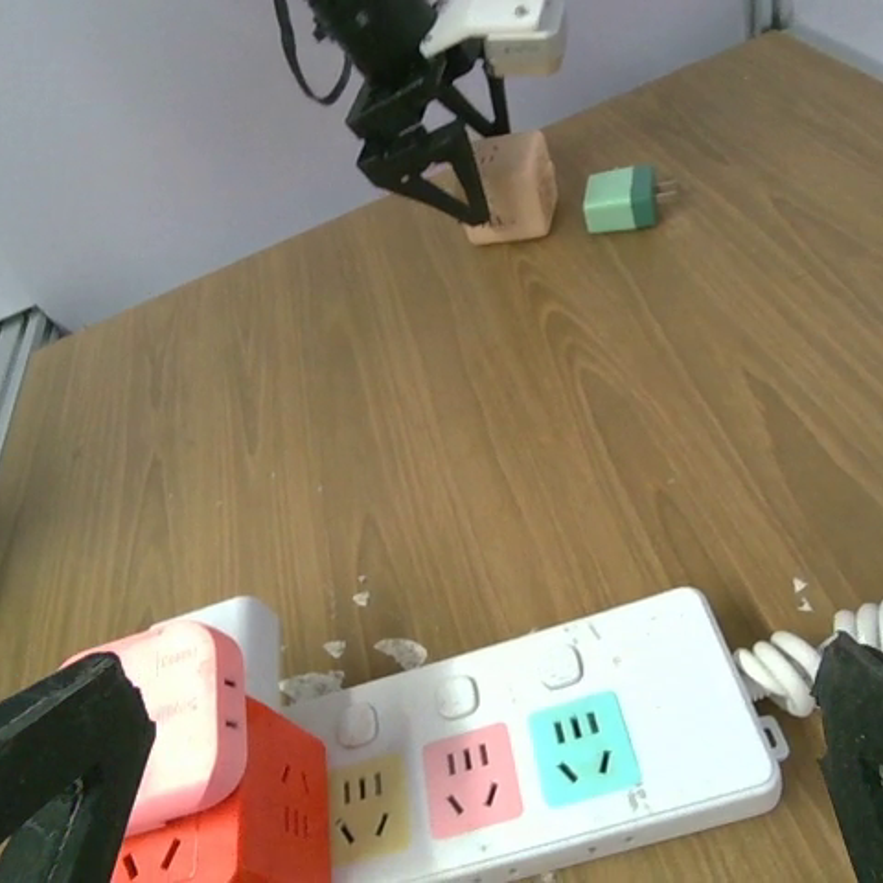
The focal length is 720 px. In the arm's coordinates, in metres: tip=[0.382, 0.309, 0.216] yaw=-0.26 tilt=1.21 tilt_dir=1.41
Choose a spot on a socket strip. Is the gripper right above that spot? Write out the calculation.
Socket strip: at (604, 734)
Spot straight below the gripper: below the picture
Error right in the picture ≈ -0.001 m
Error up in the picture ≈ 0.056 m
Picture right, in the arm's axes = (cos(yaw), sin(yaw)) = (cos(-0.26), sin(-0.26)) = (0.966, -0.257)
Picture up, in the arm's axes = (-sin(yaw), cos(yaw)) = (0.257, 0.966)
Move = error right × picture right + error up × picture up = -0.001 × (0.966, -0.257) + 0.056 × (0.257, 0.966) = (0.013, 0.054) m
Target = tip + move = (0.382, 0.309) + (0.013, 0.054) = (0.395, 0.363) m
Length of the move = √(0.013² + 0.054²) = 0.056 m
Lined up (within 0.02 m)? 0.056 ≥ 0.02, so no
